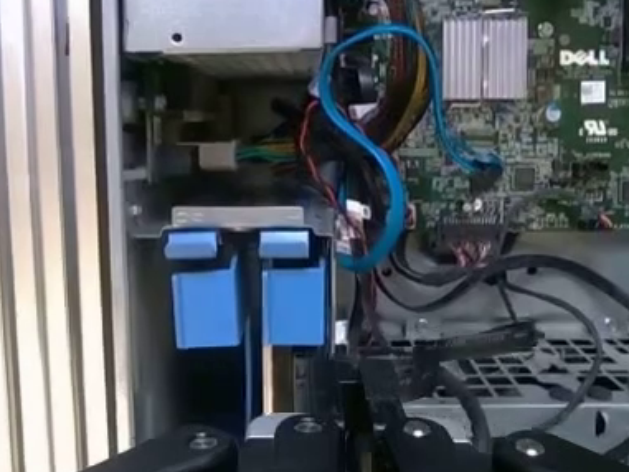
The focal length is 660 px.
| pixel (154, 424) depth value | 26.5 centimetres |
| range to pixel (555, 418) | 28.6 centimetres |
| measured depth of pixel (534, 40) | 33.6 centimetres |
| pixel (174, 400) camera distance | 29.2 centimetres |
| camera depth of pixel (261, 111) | 34.1 centimetres |
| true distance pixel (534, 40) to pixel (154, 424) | 26.1 centimetres |
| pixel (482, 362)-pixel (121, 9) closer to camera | Pixel (121, 9) |
